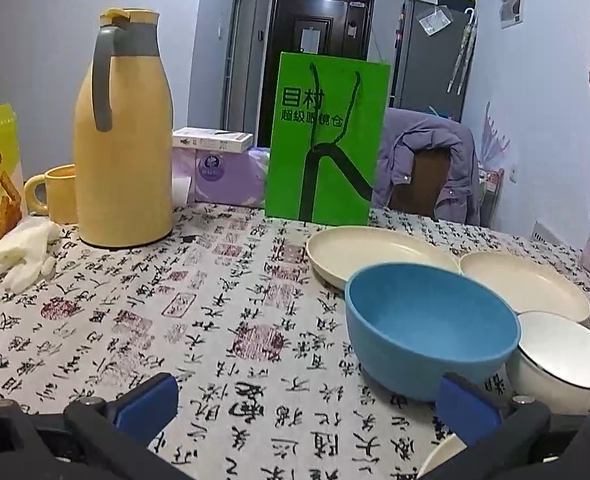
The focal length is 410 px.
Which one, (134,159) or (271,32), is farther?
(271,32)

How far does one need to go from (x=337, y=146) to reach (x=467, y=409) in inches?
21.65

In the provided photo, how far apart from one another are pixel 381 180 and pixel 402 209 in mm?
120

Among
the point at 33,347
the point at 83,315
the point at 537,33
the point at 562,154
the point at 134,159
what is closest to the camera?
the point at 33,347

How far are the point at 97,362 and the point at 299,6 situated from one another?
4951 mm

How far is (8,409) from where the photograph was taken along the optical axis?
7.1 centimetres

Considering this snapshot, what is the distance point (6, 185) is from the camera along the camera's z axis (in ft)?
1.48

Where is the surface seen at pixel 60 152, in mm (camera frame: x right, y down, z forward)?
(-1920, -758, 2886)

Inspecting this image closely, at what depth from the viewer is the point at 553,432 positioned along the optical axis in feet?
0.23

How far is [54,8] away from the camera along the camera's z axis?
8.042ft

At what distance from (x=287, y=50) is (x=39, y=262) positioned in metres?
4.72

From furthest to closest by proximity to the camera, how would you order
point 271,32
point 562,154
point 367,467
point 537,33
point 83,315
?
1. point 271,32
2. point 537,33
3. point 562,154
4. point 83,315
5. point 367,467

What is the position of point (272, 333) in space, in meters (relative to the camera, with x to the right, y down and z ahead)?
(-0.021, 0.086, 0.367)

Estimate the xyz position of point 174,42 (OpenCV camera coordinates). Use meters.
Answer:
(-0.841, -1.393, 2.516)

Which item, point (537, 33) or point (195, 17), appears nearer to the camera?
point (537, 33)

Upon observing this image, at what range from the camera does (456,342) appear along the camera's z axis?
33.8cm

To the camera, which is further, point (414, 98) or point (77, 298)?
point (414, 98)

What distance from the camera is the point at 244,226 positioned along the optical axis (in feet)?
1.98

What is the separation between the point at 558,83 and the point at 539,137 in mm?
284

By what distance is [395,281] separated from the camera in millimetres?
366

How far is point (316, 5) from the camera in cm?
427.1

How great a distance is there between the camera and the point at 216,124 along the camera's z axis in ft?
11.30

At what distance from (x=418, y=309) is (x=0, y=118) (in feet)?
1.87
